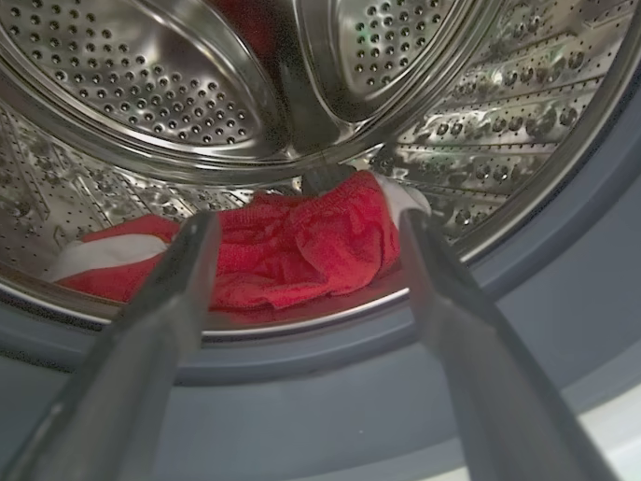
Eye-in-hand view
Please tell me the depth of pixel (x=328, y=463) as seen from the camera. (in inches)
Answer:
8.2 in
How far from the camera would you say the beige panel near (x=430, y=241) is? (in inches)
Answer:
no beige panel in this image
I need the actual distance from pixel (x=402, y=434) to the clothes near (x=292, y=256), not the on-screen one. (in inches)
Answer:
5.2 in
